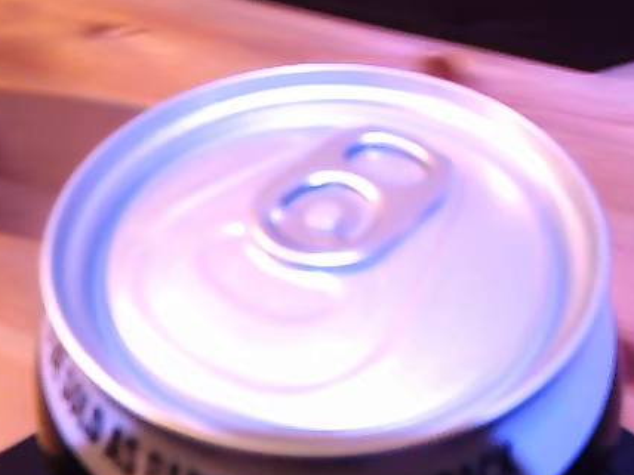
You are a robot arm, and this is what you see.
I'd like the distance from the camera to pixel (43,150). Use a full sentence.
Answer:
Measured from the camera, pixel (43,150) is 25.5 centimeters away.
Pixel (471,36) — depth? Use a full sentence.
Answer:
Pixel (471,36) appears at a camera distance of 26.1 centimeters.
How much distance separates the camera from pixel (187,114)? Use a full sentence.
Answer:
In camera coordinates, pixel (187,114) has a depth of 7.9 centimeters.
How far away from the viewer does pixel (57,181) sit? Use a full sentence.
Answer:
The distance from the camera to pixel (57,181) is 24.4 centimeters.
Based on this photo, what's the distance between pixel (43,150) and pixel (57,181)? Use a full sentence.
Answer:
The segment joining pixel (43,150) and pixel (57,181) has a length of 1.9 centimeters.
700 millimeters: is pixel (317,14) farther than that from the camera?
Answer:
No
